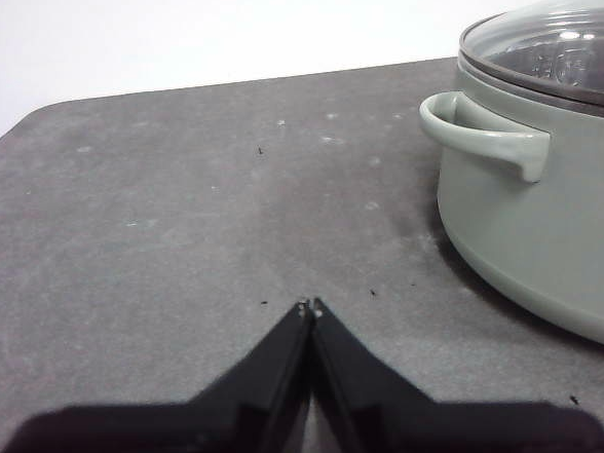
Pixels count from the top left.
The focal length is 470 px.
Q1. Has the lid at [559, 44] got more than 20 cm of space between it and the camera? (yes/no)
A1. Yes.

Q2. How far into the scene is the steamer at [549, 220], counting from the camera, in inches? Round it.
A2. Its depth is about 9 in.

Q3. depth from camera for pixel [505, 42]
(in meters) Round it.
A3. It's about 0.32 m away.

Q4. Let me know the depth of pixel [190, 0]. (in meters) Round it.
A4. Depth: 0.68 m.

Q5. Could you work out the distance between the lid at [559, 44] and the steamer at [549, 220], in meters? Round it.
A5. Around 0.19 m.

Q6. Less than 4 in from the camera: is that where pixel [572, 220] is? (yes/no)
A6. No.

